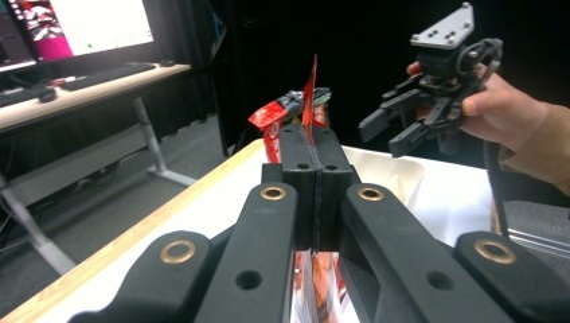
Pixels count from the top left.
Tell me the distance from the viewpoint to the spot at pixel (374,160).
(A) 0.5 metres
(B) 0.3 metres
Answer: (A) 0.5 metres
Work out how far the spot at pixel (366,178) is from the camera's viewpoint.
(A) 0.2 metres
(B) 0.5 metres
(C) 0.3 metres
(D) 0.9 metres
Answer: (B) 0.5 metres
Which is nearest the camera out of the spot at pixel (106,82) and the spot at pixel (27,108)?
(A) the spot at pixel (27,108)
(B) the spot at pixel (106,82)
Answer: (A) the spot at pixel (27,108)
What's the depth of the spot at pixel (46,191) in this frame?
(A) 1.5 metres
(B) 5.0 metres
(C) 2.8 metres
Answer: (A) 1.5 metres
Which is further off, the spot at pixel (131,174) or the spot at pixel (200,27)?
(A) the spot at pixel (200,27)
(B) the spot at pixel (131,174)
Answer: (A) the spot at pixel (200,27)
